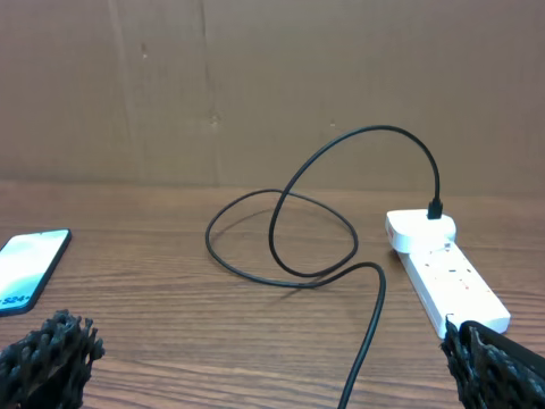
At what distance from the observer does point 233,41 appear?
1.785 feet

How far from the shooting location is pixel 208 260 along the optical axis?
44.5 cm

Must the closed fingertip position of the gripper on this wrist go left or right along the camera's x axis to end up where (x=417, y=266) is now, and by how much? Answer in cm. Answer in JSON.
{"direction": "right", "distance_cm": 15.0}

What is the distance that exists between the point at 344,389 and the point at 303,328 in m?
0.080

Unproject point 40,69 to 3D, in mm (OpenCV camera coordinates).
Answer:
(-383, -222, 606)

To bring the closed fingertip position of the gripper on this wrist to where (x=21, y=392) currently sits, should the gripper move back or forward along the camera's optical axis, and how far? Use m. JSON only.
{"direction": "back", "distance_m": 0.025}

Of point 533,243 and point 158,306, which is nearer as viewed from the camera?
point 158,306

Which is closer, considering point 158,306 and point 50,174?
point 158,306

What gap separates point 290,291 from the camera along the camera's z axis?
0.388 m

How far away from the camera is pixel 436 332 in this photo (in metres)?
0.330

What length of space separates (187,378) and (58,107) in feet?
1.784

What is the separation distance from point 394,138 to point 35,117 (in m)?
0.613

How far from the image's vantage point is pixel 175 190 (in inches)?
25.18

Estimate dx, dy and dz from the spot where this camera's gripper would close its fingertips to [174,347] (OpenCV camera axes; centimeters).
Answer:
(-8.7, 9.1, 23.1)

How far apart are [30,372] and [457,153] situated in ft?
2.018

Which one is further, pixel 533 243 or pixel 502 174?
pixel 502 174

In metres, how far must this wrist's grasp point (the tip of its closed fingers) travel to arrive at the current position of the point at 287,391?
0.217

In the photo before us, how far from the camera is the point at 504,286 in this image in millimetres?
383

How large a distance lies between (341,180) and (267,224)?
0.171 metres

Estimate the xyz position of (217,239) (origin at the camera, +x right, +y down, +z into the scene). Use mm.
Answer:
(-72, 46, 489)

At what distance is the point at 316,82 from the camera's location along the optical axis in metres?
0.554

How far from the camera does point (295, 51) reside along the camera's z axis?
539mm

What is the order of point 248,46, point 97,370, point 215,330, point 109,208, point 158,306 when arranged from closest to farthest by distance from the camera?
1. point 97,370
2. point 215,330
3. point 158,306
4. point 248,46
5. point 109,208

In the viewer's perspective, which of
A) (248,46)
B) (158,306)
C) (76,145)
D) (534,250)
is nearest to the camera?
(158,306)

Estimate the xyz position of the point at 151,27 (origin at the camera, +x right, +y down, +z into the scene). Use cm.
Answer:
(-18.1, -26.5, 55.1)

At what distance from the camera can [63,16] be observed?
0.563 m

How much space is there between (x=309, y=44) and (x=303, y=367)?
43.4cm
